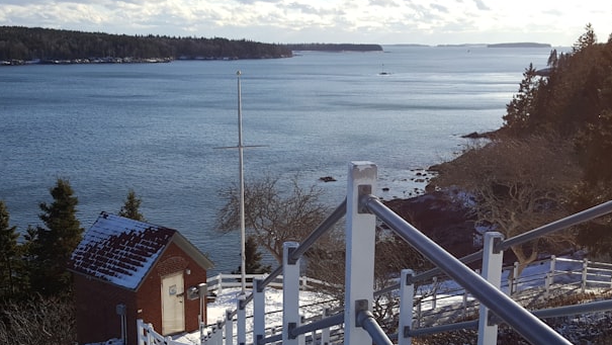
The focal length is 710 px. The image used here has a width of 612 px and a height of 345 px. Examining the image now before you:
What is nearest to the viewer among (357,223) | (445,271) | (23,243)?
(445,271)

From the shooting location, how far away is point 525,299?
16919 millimetres

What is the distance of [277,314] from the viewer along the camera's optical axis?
2000 centimetres

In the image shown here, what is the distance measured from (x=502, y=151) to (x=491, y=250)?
2363 centimetres

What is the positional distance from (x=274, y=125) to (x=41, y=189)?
104ft

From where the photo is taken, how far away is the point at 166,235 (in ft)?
66.3

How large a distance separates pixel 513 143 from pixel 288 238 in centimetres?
1002

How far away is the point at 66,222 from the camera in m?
32.7

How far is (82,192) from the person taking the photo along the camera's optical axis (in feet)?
146

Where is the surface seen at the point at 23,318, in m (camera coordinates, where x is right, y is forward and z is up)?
(-8.67, 21.84, -4.49)

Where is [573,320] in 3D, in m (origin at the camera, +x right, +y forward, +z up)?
(4.20, 10.97, -2.32)

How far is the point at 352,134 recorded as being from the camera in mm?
68086

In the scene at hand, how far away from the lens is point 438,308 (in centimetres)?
1807

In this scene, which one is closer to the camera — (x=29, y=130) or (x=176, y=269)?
(x=176, y=269)

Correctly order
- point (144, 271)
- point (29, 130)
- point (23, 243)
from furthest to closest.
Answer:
point (29, 130), point (23, 243), point (144, 271)

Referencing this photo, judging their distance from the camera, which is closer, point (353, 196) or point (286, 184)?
point (353, 196)

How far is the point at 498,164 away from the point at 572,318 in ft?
52.3

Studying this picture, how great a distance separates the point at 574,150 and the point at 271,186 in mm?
12167

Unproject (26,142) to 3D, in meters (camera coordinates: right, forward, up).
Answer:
(-25.44, 65.54, 2.73)

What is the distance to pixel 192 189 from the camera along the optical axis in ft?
146

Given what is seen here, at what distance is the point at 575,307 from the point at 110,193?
42.5 meters

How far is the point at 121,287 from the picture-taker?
1965cm

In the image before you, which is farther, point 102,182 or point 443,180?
point 102,182
